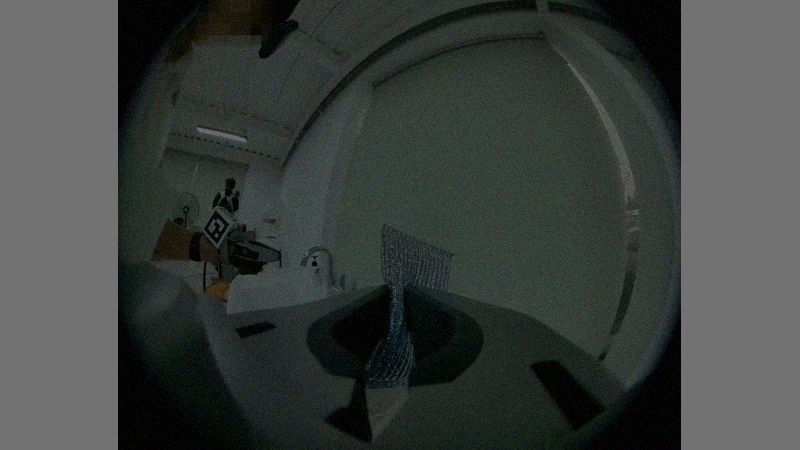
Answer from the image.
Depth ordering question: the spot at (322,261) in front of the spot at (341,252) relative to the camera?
yes

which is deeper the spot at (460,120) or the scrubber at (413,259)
spot at (460,120)

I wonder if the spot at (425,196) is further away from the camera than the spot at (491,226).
yes

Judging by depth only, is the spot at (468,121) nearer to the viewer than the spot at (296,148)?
yes

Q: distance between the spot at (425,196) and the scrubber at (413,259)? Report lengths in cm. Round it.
44

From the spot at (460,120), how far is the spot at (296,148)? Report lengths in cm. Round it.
296

